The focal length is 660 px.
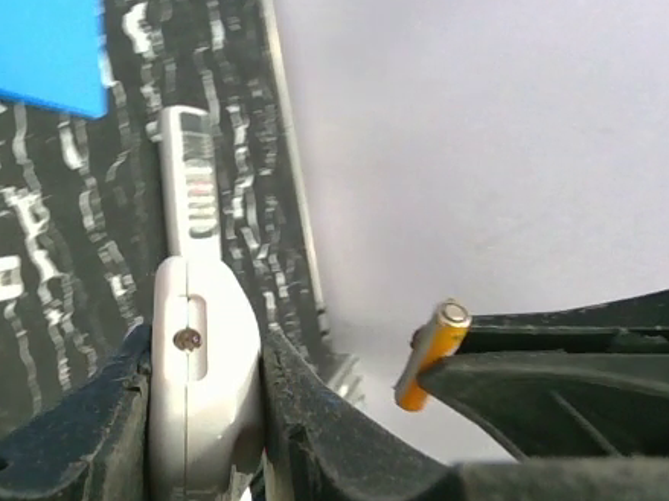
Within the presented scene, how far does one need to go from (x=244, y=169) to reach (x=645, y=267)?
418 mm

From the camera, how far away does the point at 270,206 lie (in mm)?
692

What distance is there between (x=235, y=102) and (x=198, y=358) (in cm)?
54.7

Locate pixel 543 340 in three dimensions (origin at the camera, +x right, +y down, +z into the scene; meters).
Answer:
(0.061, 0.027, 0.208)

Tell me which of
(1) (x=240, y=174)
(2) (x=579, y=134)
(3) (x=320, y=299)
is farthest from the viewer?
(3) (x=320, y=299)

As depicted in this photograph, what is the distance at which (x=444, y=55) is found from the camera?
0.73 meters

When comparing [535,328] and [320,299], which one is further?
[320,299]

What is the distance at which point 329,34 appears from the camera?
2.497 ft

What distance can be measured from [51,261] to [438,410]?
0.61m

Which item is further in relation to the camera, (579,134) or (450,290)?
(450,290)

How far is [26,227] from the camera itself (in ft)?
1.22

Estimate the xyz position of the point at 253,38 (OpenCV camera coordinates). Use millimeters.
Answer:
(-84, -218, 675)

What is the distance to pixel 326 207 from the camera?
32.62 inches

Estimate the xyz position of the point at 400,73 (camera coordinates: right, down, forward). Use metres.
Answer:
(0.069, -0.195, 0.750)

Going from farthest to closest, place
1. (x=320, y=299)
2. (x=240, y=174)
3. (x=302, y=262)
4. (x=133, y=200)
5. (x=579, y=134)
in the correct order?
(x=320, y=299)
(x=302, y=262)
(x=579, y=134)
(x=240, y=174)
(x=133, y=200)

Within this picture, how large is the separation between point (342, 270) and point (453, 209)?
159 millimetres

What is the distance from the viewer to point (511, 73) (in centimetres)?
71.2

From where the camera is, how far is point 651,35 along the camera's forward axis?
663 millimetres

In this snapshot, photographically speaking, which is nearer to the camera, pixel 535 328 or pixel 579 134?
pixel 535 328

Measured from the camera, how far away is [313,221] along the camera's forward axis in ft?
2.73

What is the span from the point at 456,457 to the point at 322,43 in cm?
54.8

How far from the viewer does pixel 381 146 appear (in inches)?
30.72

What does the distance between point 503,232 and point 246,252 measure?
0.977 feet
